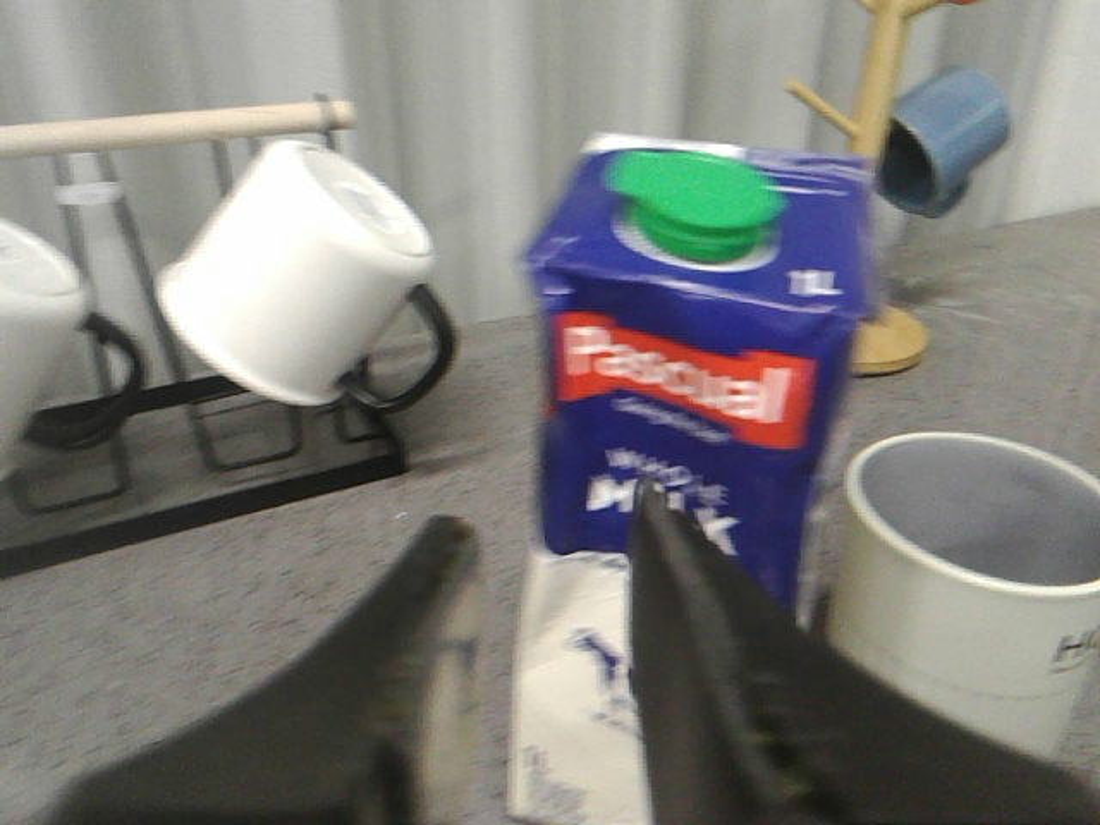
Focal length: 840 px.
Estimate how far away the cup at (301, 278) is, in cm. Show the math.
Real size ≈ 11.9 cm
Edge pixels: (217, 211), (434, 384)
Apparent size = √((434 - 217)² + (384 - 211)²) = 278 px
Depth = focal length · real size / apparent size = 840 · 11.9 / 278 = 36.0 cm
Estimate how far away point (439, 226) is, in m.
0.573
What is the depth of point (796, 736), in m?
0.071
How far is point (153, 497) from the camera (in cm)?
40.5
